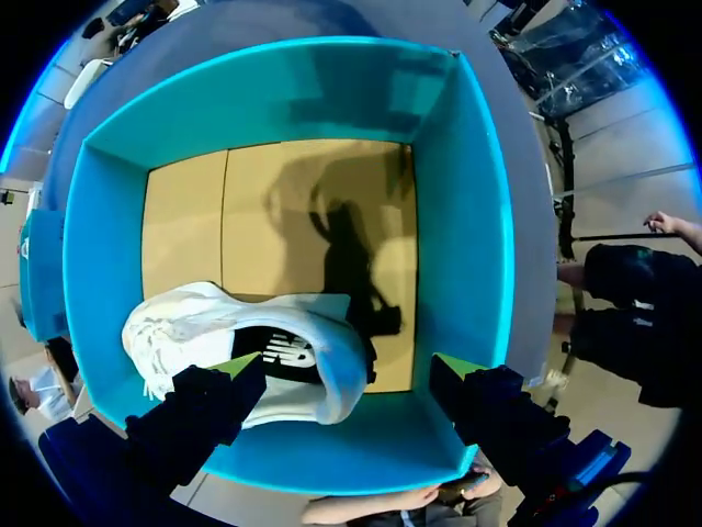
Camera-to-point at (301, 423) range?
[A] 367mm
[B] 38mm
[C] 173mm
[D] 81mm
Answer: C
Camera-to-point at (370, 272) range?
[A] 409mm
[B] 1279mm
[C] 231mm
[D] 723mm
Answer: C
Camera-to-point at (352, 433) range?
[A] 274mm
[B] 163mm
[C] 58mm
[D] 97mm
Answer: B
Camera-to-point at (307, 415) range?
[A] 196mm
[B] 139mm
Answer: B
Camera-to-point at (173, 237) range?
[A] 224mm
[B] 138mm
[C] 52mm
[D] 85mm
Answer: A
Camera-to-point at (168, 261) range?
[A] 54mm
[B] 110mm
[C] 224mm
[D] 27mm
Answer: C
At what distance from the camera does the point at (171, 179) appear?
[A] 222mm
[B] 789mm
[C] 418mm
[D] 117mm
Answer: A
